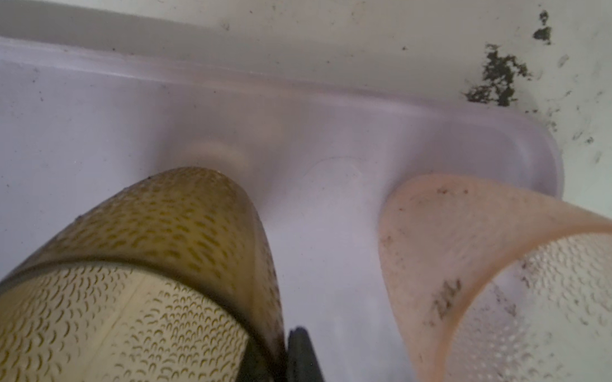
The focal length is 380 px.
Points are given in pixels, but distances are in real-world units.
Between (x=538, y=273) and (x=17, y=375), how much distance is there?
0.175 meters

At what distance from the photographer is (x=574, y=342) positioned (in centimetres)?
14.5

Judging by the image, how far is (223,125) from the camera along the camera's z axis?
151mm

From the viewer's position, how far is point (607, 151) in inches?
7.44

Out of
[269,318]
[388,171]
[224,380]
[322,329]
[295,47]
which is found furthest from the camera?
[322,329]

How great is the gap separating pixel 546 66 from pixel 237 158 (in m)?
0.142

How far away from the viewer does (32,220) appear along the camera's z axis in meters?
0.151

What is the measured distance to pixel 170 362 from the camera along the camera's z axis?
0.129 m

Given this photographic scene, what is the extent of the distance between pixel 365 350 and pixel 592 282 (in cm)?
9.9

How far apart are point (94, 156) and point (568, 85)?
20.9 cm

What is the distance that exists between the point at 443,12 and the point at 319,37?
0.054 m

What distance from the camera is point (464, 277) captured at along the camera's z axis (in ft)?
0.340

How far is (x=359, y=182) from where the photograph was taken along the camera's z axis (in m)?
0.169

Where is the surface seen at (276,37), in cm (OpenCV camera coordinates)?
(-1.2, -5.9, 14.7)

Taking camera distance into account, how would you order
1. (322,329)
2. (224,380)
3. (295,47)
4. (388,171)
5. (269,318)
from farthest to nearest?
(322,329) > (388,171) > (295,47) > (224,380) > (269,318)

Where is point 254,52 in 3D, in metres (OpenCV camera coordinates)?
(-0.021, -0.053, 0.147)

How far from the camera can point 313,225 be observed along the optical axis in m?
0.172

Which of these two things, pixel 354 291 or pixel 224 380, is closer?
pixel 224 380

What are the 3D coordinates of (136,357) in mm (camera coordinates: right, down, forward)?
(-55, 49, 125)

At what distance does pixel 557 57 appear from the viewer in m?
0.170

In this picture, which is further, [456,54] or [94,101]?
[456,54]

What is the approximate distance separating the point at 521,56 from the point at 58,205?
0.207 metres

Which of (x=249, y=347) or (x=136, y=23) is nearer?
(x=249, y=347)
